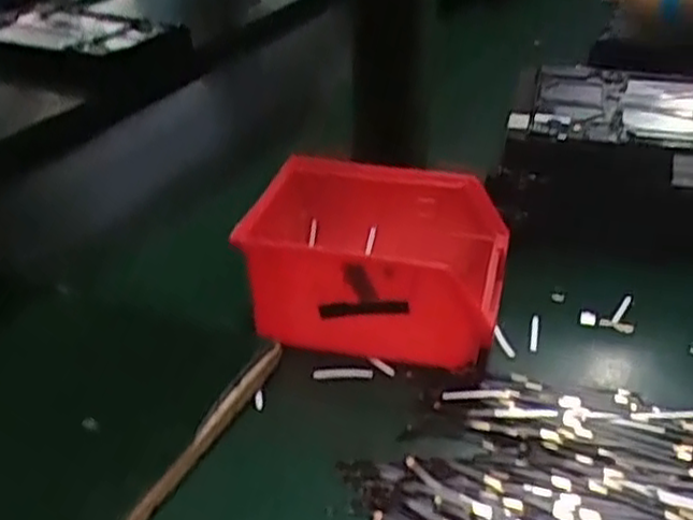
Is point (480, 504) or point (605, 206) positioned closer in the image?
point (480, 504)

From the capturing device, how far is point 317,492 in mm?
369

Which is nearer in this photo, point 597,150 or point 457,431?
point 457,431

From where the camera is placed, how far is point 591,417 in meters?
0.40

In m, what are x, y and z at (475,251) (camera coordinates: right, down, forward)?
(0.082, -0.005, 0.503)

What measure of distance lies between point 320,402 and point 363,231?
0.442 feet

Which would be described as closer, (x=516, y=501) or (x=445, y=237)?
(x=516, y=501)

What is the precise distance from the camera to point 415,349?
1.433 ft

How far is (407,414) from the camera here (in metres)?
0.41

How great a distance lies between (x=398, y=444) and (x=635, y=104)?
338 millimetres

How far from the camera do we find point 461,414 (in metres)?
0.40

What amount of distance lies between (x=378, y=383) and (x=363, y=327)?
0.03 m

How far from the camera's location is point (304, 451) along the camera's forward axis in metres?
0.39

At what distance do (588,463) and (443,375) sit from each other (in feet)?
0.30

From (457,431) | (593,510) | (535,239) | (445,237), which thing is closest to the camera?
(593,510)

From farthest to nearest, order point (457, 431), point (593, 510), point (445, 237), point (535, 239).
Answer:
1. point (535, 239)
2. point (445, 237)
3. point (457, 431)
4. point (593, 510)

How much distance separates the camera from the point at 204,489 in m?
0.37

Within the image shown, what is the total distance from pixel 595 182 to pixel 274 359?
0.795 ft

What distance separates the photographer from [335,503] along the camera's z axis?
36.2 cm

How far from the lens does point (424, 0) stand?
0.56 meters

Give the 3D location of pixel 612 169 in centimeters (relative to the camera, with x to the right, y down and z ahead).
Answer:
(17.3, -5.9, 51.4)

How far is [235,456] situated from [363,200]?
18.7 cm

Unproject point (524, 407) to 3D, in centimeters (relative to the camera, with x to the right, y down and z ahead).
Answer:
(9.1, 7.6, 40.7)
